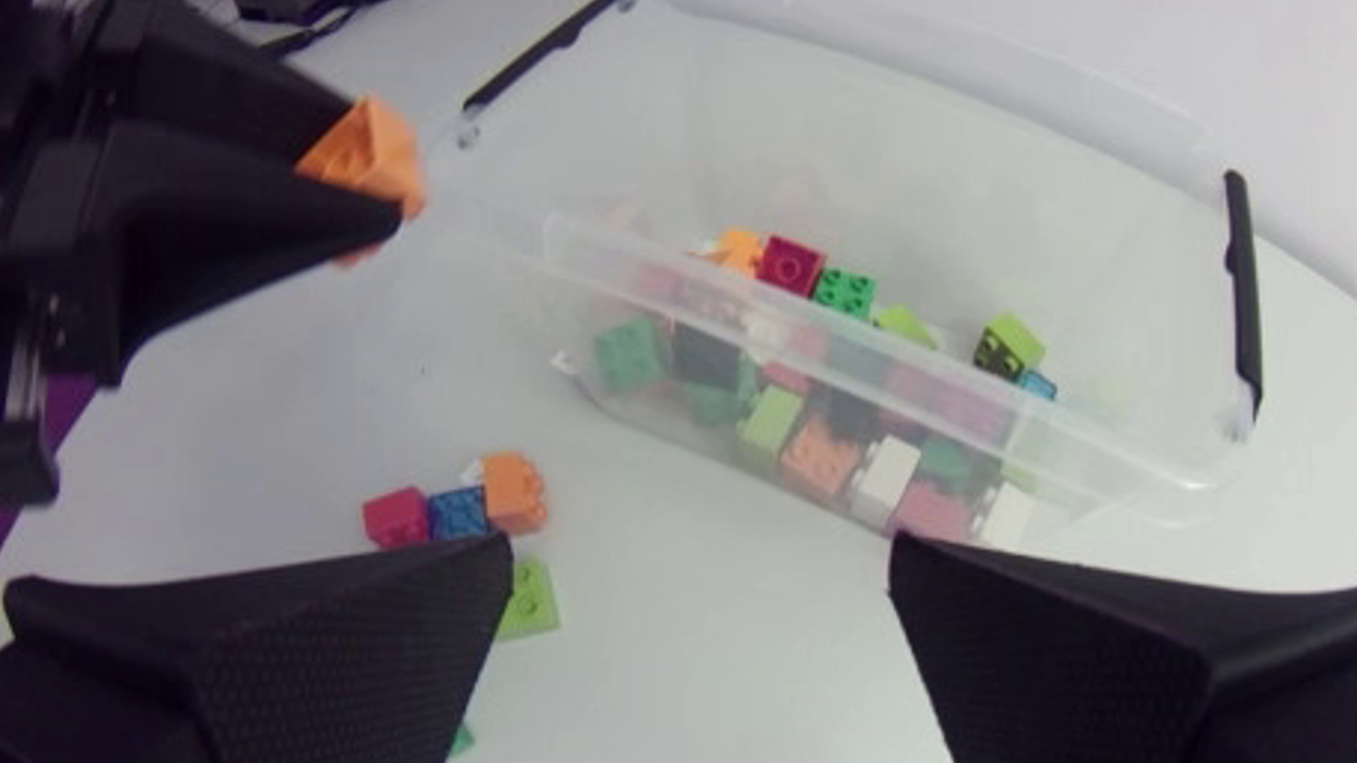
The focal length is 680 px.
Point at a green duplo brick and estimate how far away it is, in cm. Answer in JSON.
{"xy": [779, 408], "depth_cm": 24.4}
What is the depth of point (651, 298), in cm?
18.9
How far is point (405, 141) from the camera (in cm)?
14.7
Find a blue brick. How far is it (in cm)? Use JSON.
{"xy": [455, 509], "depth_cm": 31.7}
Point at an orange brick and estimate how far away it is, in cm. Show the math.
Location: (515, 485)
Edge pixels: (510, 451), (518, 531)
Size in pixels = √((518 - 510)² + (531 - 451)²) = 80 px
Real size ≈ 3.9 cm
Depth = focal length × real size / size in pixels = 680 × 3.9 / 80 = 33.1 cm
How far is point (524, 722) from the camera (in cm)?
27.8
